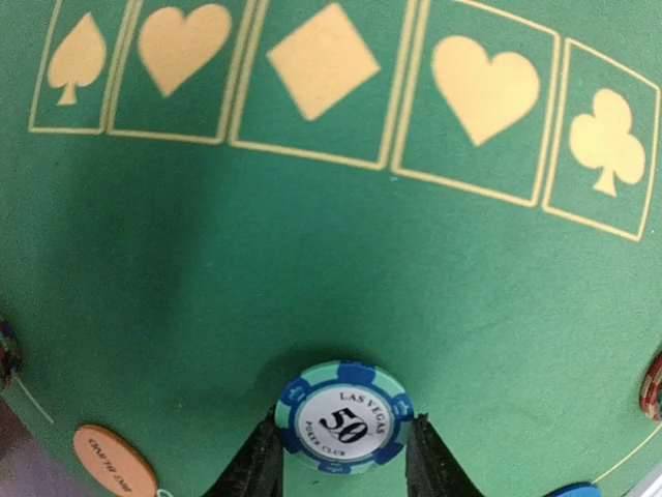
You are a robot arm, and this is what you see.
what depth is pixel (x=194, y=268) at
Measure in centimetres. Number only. 9.9
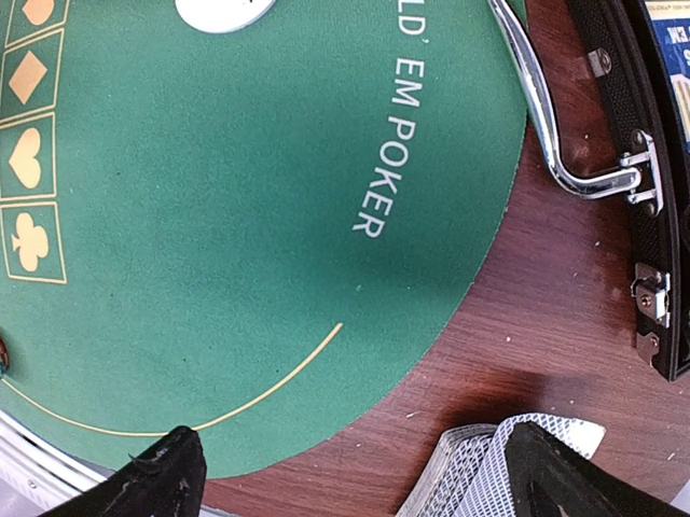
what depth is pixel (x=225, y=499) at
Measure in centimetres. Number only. 18.3
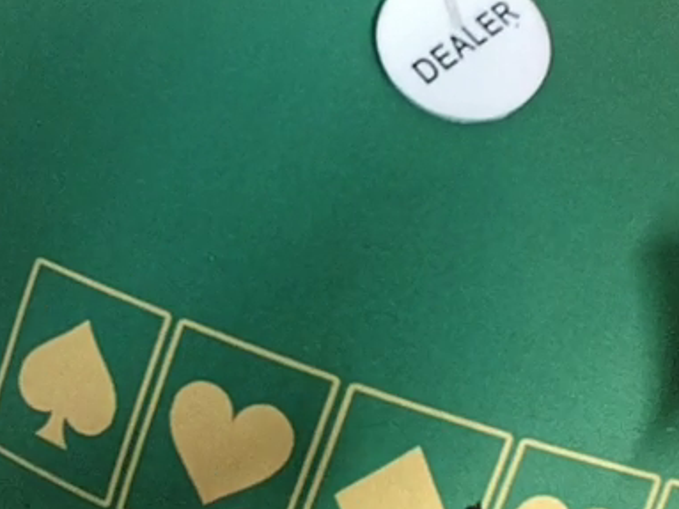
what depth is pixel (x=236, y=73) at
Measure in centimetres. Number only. 15.4
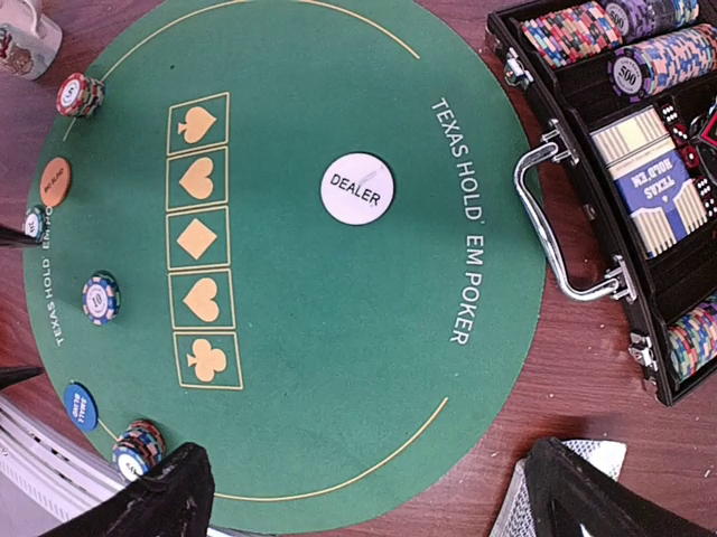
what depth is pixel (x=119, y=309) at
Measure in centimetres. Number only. 27.1
